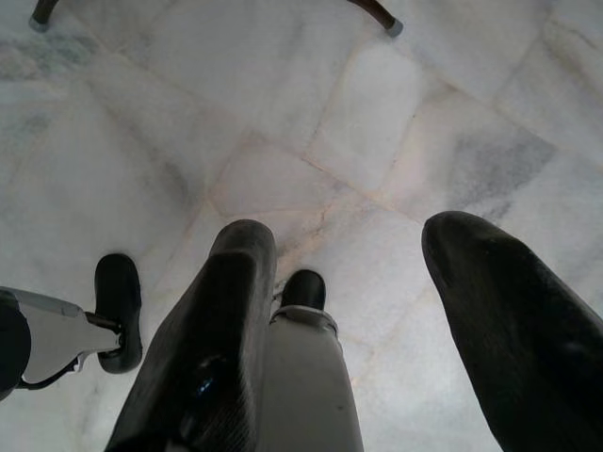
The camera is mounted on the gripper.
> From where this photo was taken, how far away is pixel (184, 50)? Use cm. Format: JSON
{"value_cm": 66}
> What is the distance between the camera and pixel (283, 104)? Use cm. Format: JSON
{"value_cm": 66}
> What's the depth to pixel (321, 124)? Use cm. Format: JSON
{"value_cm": 66}
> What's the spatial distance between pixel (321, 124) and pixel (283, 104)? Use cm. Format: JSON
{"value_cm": 8}
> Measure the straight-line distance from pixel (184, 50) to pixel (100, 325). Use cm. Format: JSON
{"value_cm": 47}
